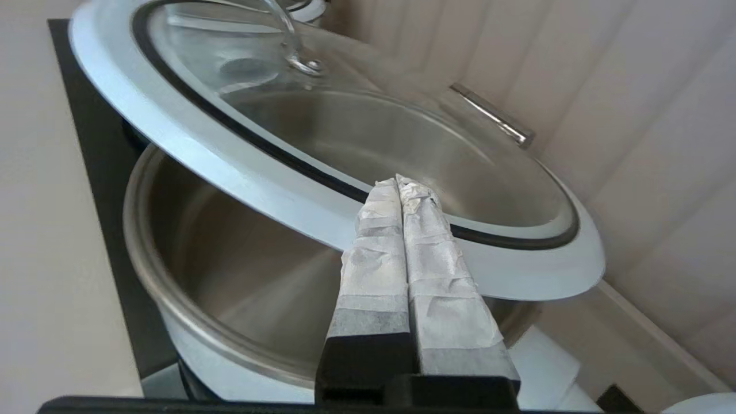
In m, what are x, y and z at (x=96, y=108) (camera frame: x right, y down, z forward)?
(-0.358, -0.130, 0.479)

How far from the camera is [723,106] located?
0.28 metres

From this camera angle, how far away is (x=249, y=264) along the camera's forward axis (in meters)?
0.34

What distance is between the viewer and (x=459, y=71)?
1.630ft

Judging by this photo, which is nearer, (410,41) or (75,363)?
(75,363)

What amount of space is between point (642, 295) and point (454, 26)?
1.271ft

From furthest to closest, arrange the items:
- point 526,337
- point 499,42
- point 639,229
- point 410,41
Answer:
point 410,41
point 499,42
point 639,229
point 526,337

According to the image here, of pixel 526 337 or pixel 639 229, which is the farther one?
pixel 639 229

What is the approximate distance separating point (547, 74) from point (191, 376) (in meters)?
0.45

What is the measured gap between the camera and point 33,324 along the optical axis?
0.28m

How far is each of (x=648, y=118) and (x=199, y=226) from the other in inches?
16.59

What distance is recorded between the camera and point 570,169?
1.327ft

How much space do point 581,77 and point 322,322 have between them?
13.78 inches

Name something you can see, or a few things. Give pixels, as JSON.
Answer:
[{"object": "lid", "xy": [241, 172]}]

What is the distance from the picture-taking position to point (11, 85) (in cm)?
48.6

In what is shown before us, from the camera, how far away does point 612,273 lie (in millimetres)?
392

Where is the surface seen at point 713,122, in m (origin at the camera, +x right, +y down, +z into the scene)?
(0.281, -0.069, 0.293)

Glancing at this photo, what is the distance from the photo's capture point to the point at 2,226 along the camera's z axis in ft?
1.10
